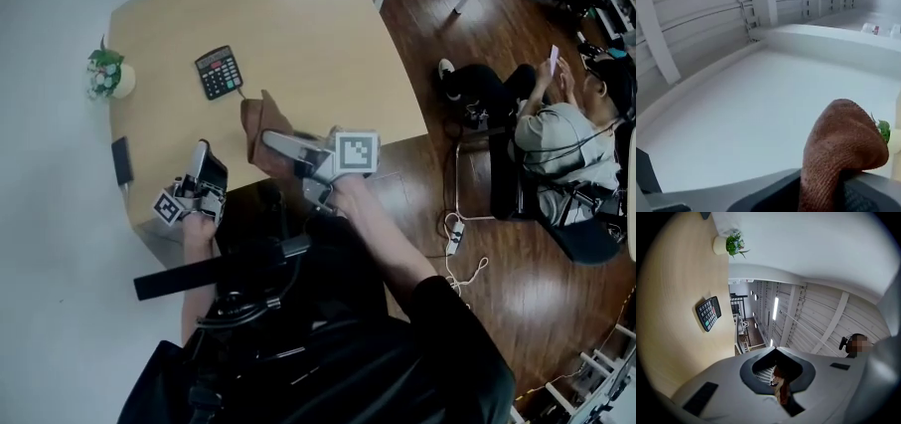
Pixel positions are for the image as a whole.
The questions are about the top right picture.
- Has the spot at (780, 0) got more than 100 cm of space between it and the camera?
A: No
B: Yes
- B
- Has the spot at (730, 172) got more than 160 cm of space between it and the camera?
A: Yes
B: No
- B
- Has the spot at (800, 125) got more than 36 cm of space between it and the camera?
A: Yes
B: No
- A
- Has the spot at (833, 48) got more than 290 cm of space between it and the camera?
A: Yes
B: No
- B
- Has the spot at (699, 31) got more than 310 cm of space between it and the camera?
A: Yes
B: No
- B
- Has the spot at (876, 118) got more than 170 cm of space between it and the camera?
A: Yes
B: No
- B
